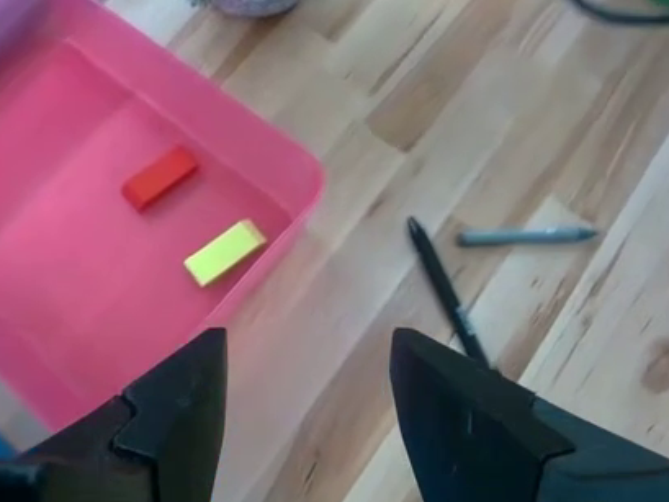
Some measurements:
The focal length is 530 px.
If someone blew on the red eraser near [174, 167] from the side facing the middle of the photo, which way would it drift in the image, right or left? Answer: left
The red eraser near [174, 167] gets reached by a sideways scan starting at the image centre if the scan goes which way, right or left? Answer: left
